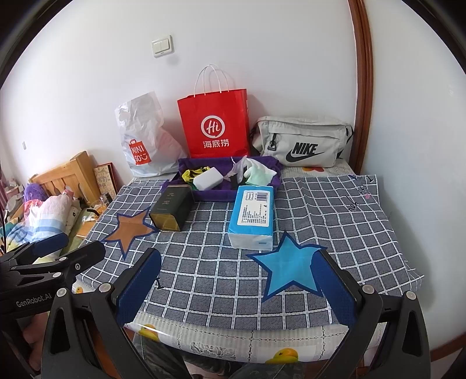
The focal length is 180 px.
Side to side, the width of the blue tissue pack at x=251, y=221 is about 3.5 in.
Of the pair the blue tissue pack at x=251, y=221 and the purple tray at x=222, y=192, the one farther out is the purple tray.
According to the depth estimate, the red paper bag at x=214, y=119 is 22.4 in from the camera.
